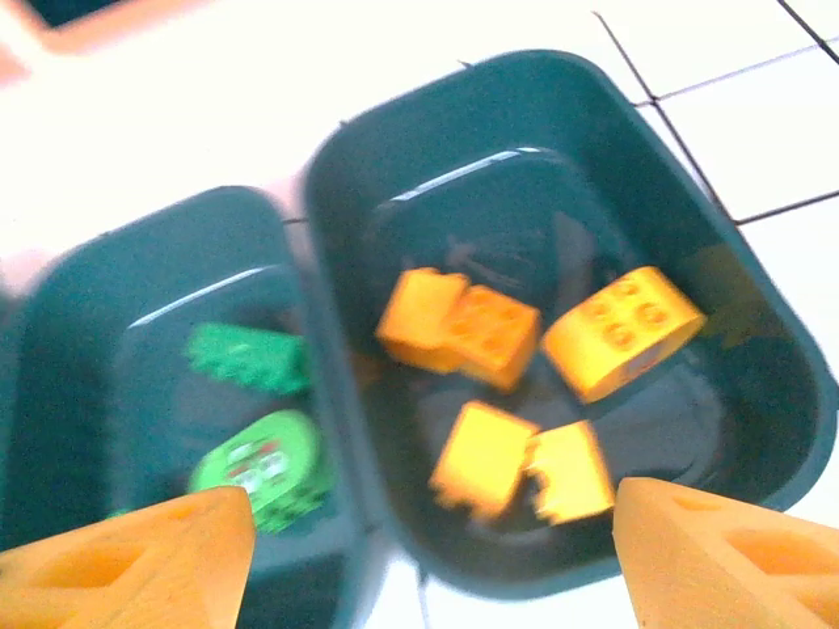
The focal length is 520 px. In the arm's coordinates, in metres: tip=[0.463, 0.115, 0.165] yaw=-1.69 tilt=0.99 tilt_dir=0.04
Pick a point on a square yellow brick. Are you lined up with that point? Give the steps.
Square yellow brick: at (490, 328)
Spot straight below the gripper: (515, 567)
Offset right in the image ≈ 0.003 m
Offset up in the image ≈ 0.095 m
Image right, in the arm's axes = (cos(yaw), sin(yaw)) = (cos(-1.69), sin(-1.69)) = (-0.119, -0.993)
Image up, in the arm's axes = (-sin(yaw), cos(yaw)) = (0.993, -0.119)
Move = offset right × image right + offset up × image up = 0.003 × (-0.119, -0.993) + 0.095 × (0.993, -0.119) = (0.094, -0.014) m
Goal = tip + move = (0.463, 0.115) + (0.094, -0.014) = (0.557, 0.101) m
Length of the move = √(0.094² + (-0.014)²) = 0.095 m
Lined up (within 0.02 m)? 0.095 ≥ 0.02, so no
